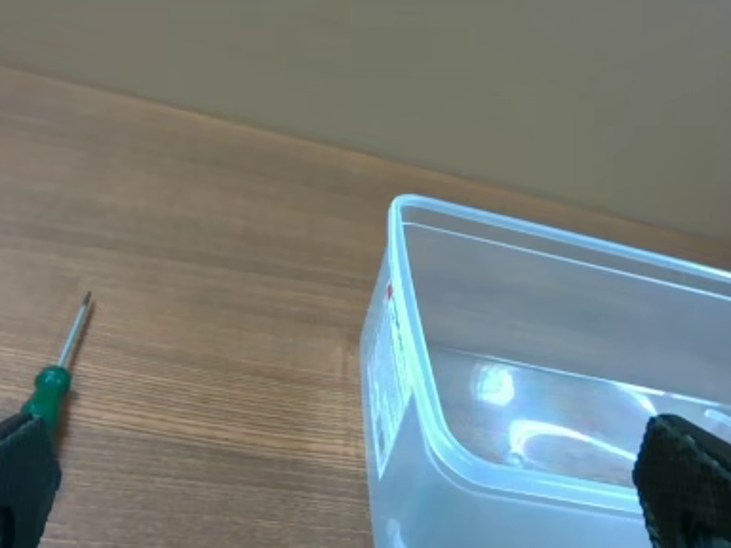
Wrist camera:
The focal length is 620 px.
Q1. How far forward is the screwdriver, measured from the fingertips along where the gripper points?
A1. Approx. 14.5 centimetres.

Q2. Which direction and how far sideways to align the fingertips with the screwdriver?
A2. Left by 13.3 centimetres.

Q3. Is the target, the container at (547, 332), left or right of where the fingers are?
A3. Right.

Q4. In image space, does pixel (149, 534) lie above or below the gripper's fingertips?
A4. Below.

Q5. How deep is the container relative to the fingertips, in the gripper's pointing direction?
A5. Approx. 24.5 centimetres.

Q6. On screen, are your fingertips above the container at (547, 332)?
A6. No.

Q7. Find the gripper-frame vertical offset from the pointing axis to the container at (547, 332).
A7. Down by 15.5 centimetres.

